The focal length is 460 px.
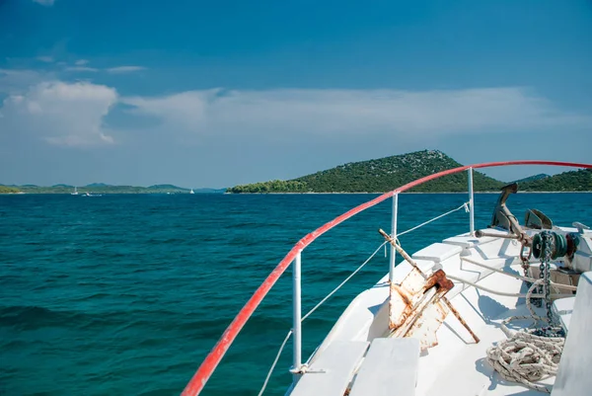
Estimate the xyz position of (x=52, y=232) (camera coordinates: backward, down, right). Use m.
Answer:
(-23.95, 1.79, -12.62)

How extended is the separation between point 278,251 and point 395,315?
12.7 m

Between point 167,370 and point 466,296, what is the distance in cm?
334

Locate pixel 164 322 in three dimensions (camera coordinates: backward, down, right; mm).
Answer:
(-7027, 1892, -2005)

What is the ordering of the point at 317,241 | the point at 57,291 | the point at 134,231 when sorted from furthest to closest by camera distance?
the point at 134,231 → the point at 317,241 → the point at 57,291

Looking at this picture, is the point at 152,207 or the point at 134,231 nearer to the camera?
the point at 134,231

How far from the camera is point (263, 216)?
3716 cm

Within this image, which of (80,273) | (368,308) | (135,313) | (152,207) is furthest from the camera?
(152,207)

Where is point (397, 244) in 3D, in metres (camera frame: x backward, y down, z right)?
(-3.07, 0.31, 0.67)

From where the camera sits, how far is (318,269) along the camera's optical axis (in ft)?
37.6

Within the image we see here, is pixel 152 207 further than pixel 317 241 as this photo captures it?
Yes

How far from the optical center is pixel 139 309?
7805 millimetres

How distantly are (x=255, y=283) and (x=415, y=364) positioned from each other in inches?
319

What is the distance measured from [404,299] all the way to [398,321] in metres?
0.19

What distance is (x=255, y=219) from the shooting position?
110ft

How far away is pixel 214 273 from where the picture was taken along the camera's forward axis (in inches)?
450

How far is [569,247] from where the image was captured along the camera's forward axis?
4047 millimetres

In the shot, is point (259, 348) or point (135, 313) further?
point (135, 313)

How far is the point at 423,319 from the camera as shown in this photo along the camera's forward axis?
2924 millimetres

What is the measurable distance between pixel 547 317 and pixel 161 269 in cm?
1035

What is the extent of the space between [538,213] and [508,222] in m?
0.57

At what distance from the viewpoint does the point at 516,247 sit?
16.8ft

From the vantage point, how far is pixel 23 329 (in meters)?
6.99
